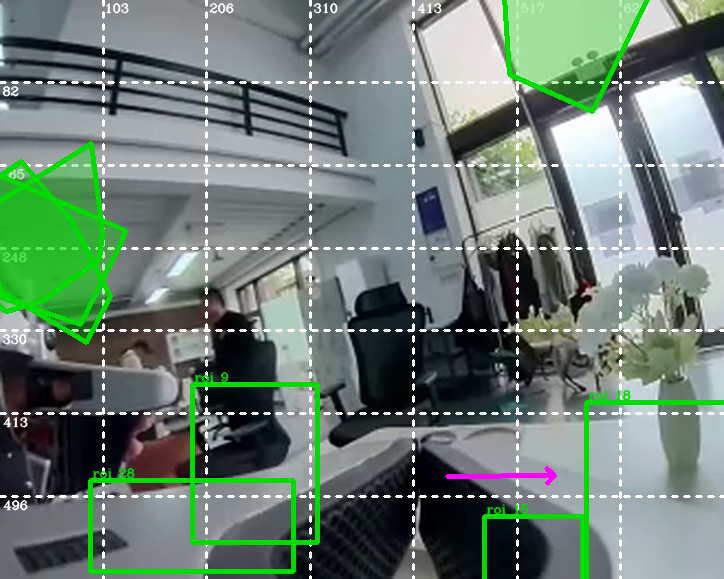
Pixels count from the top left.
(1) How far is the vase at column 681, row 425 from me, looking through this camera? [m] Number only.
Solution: 0.29
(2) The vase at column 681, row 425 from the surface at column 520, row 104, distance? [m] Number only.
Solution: 3.47
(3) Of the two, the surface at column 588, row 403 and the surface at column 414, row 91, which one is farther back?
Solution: surface at column 414, row 91
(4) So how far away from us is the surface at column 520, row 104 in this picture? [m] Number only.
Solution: 2.82
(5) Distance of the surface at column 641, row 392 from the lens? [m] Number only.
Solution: 1.89
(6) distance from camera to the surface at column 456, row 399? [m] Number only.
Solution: 3.13
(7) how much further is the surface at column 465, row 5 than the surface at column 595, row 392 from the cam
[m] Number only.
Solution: 0.90
